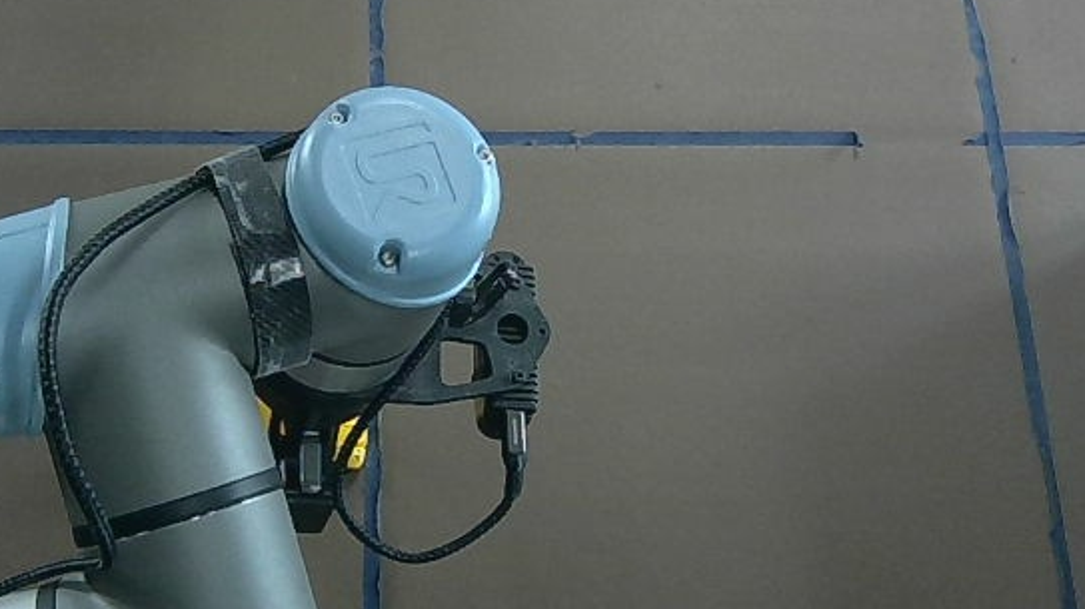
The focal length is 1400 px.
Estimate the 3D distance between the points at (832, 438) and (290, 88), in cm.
40.3
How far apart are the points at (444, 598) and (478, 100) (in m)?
0.322
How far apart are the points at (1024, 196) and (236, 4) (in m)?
0.525
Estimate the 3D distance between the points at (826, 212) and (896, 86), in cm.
10.6
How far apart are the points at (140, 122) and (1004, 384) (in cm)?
56.2
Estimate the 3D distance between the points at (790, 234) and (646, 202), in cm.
9.2
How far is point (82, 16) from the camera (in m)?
0.931
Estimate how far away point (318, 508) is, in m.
0.670
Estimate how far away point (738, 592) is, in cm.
79.9
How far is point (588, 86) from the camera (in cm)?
91.3
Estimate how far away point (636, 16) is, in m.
0.934
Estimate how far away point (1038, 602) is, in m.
0.795
